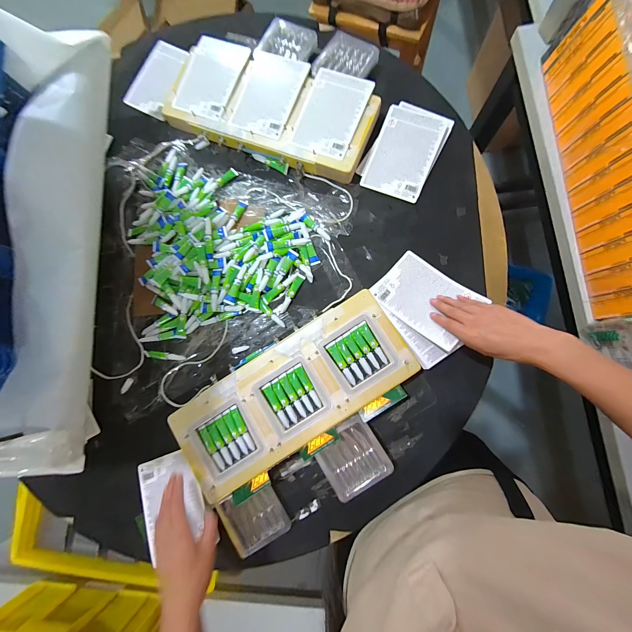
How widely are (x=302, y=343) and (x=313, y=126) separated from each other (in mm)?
418

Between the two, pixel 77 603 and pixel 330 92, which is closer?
pixel 330 92

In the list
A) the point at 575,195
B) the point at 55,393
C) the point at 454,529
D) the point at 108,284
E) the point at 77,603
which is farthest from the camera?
the point at 77,603

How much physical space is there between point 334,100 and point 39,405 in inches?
27.36

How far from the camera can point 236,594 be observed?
656 millimetres

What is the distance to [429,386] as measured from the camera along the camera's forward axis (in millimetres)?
479

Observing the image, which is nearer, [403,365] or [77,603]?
[403,365]

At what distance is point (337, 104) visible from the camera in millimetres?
512

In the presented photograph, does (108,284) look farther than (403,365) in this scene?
Yes

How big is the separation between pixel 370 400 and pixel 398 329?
0.135 metres

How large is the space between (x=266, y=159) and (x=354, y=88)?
0.215 m

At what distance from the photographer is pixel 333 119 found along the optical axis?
511 mm

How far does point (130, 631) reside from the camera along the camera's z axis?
0.556m

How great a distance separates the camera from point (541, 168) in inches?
20.34

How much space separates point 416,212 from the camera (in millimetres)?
516

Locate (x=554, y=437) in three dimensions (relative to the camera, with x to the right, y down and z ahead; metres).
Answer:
(0.986, 0.501, 1.100)

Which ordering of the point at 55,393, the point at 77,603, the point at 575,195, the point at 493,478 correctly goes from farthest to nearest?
the point at 77,603
the point at 575,195
the point at 493,478
the point at 55,393

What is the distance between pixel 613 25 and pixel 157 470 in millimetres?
1048

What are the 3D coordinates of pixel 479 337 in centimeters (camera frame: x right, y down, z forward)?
(23.7, 3.1, 38.7)

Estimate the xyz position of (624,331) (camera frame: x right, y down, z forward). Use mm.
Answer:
(452, 22, 390)

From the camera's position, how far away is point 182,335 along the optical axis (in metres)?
0.532

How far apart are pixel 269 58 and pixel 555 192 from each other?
2.026 ft

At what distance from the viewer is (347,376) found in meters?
0.460
